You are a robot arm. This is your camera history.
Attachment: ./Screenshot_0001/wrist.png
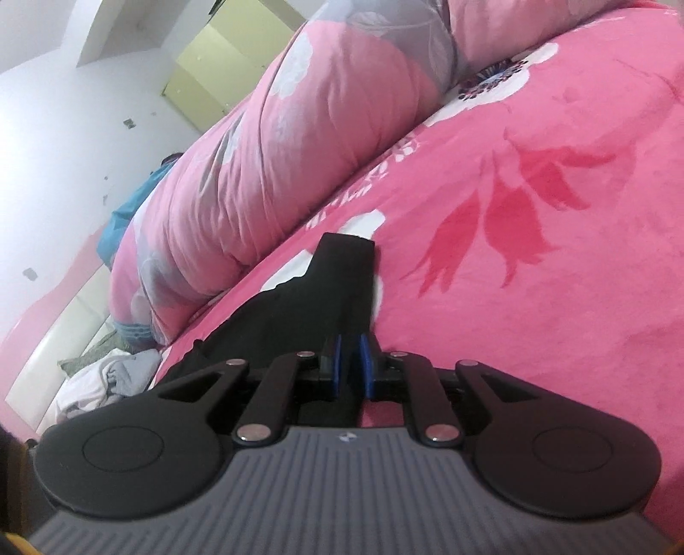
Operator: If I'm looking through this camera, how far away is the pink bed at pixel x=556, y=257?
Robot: Estimated at 11.9 centimeters.
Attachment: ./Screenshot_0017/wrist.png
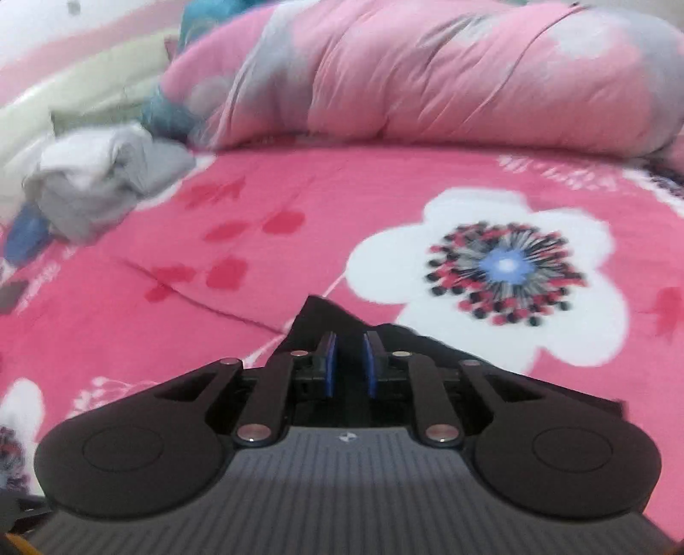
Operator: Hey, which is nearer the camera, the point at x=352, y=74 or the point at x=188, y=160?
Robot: The nearer one is the point at x=352, y=74.
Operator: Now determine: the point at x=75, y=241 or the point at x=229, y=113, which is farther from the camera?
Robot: That's the point at x=229, y=113.
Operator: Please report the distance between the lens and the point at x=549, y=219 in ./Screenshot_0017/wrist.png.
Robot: Looks like 25.2 centimeters.
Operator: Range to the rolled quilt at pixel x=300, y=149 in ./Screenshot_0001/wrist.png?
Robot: Depth: 39.5 centimeters.
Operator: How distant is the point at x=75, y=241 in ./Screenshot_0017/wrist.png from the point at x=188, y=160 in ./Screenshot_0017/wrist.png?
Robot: I get 22.1 centimeters.
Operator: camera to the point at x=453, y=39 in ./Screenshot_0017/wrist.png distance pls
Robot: It's 30.0 centimeters away.
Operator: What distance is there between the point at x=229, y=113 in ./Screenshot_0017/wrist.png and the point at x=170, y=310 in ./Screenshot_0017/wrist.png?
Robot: Looks like 34.3 centimeters.
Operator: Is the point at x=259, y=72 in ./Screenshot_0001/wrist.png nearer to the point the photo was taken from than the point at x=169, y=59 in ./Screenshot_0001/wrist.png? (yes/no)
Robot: Yes
